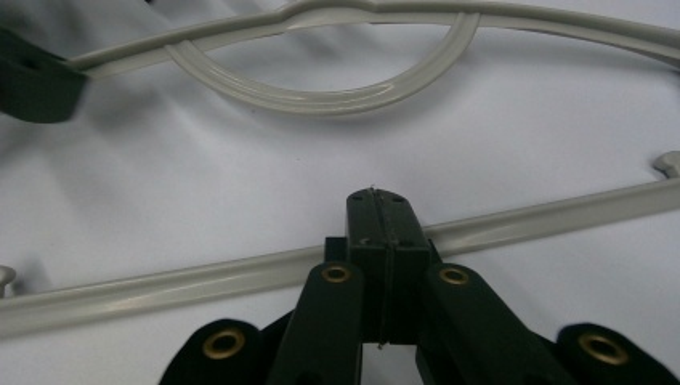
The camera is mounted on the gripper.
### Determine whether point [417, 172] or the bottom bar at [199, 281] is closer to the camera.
bottom bar at [199, 281]

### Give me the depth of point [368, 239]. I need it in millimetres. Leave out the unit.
77

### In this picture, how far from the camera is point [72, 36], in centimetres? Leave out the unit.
17.3

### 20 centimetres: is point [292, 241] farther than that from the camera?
no

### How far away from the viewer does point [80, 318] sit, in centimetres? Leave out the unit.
8.8

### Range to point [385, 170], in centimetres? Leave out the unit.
11.7

